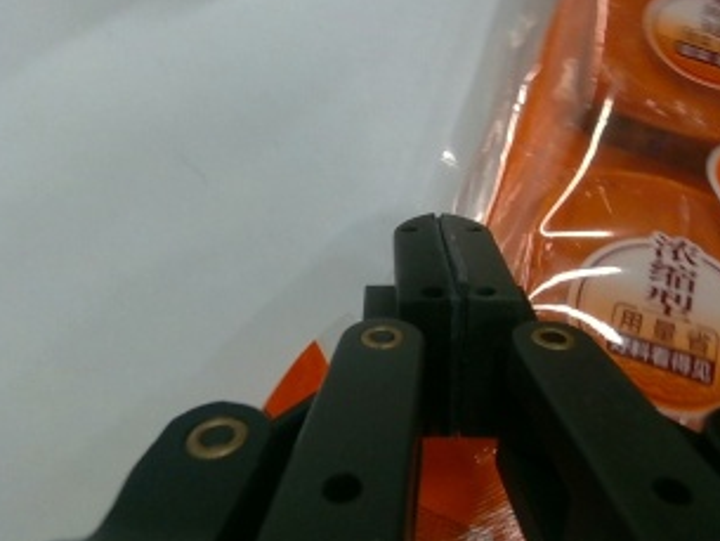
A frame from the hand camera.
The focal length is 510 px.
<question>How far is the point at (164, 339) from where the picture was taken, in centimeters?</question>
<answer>10.8</answer>
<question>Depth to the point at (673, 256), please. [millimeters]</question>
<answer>105</answer>
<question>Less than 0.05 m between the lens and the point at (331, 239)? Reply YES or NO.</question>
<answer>NO</answer>
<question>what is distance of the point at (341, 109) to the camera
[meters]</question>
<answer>0.136</answer>
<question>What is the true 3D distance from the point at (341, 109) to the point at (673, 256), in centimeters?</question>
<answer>8.8</answer>
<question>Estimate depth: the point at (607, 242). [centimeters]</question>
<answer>10.7</answer>
